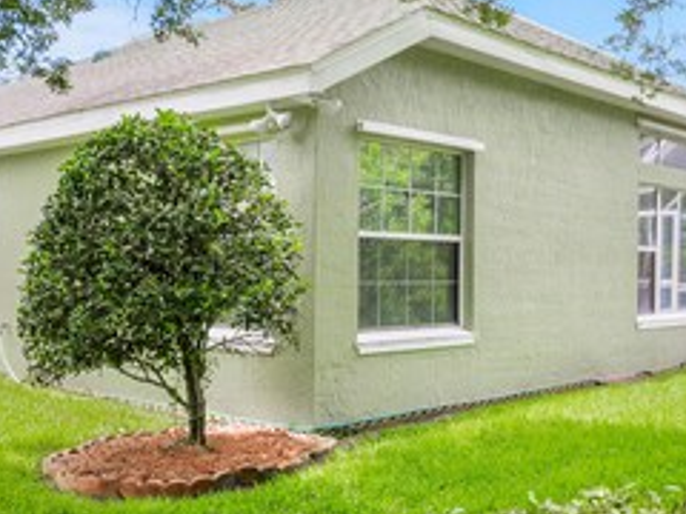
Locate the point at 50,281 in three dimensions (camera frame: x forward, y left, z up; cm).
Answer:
(658, 221, -19)

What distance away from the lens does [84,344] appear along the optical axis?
637 cm

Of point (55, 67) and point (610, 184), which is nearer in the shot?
point (55, 67)

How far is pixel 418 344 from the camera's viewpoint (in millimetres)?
7849

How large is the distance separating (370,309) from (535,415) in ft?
6.44

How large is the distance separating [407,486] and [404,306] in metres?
2.85

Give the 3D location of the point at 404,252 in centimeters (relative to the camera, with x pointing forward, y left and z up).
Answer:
(793, -70, 4)

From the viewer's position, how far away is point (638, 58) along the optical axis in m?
5.92

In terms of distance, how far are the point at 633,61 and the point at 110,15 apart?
4513 millimetres

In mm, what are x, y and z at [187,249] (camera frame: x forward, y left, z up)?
(6236, 1120, 59)

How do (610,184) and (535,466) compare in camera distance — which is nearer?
(535,466)

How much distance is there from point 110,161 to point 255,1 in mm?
1819

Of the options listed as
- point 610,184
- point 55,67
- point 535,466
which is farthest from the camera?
point 610,184

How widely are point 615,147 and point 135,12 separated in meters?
6.32

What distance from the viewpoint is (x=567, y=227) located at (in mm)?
9347

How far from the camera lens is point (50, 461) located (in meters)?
6.34

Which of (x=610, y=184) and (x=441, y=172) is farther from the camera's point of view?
(x=610, y=184)

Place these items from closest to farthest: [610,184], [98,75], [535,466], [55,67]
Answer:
[535,466]
[55,67]
[610,184]
[98,75]

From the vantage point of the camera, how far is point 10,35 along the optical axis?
6742 millimetres

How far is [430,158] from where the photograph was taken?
26.6 feet

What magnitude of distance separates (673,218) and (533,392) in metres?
4.15

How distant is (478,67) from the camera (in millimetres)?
8317

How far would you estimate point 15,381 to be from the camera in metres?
10.6
